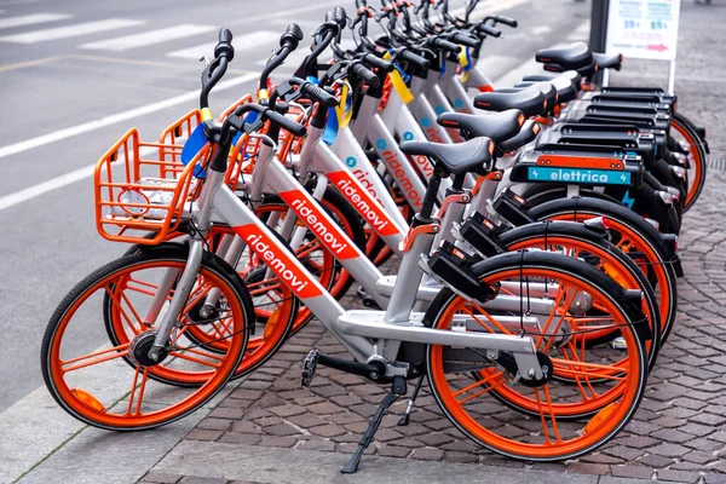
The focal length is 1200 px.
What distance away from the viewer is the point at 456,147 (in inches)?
182

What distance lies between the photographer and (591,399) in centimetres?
498

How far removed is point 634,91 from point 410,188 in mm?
1866

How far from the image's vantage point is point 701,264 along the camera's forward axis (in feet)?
24.3

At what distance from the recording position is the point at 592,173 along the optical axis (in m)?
5.50

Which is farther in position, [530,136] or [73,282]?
[73,282]

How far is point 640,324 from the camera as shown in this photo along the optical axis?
451 cm

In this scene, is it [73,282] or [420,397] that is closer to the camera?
[420,397]

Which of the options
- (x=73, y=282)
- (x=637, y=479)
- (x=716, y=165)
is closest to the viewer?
(x=637, y=479)

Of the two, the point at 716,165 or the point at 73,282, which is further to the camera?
the point at 716,165

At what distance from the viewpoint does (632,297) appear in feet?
14.8

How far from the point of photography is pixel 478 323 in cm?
474

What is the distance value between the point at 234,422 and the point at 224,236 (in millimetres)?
815

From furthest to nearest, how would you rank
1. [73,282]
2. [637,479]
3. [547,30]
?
[547,30] → [73,282] → [637,479]

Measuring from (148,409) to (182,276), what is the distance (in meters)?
0.74

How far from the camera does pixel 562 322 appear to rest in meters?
4.84

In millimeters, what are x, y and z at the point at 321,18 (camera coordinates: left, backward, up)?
(724, -20844, 3872)

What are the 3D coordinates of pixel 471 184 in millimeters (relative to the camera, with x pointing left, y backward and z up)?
(-637, -7066, 338)

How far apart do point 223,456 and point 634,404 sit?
1.61 m

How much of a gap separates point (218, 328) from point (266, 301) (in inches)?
31.8

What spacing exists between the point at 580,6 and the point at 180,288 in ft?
74.2

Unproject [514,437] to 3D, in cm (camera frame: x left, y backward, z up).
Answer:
(-63, -495, -80)

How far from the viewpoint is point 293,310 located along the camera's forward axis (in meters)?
5.34
